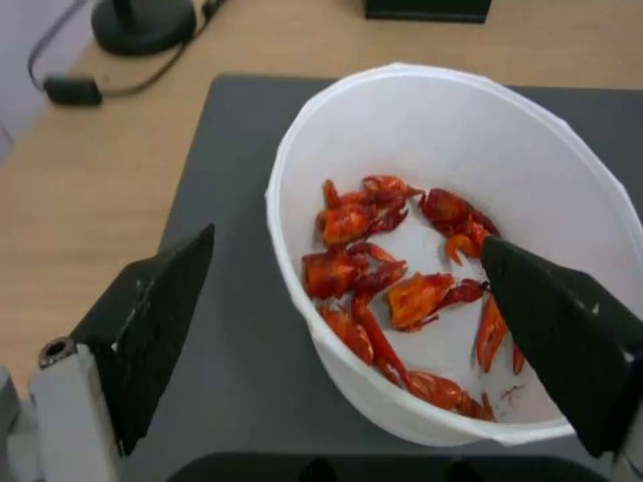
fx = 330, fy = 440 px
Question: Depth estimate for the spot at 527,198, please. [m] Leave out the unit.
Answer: 0.257

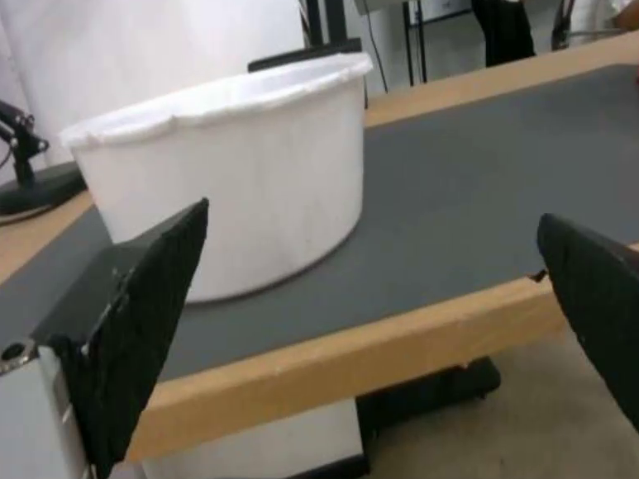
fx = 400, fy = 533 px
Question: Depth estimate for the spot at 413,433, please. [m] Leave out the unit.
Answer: 1.144

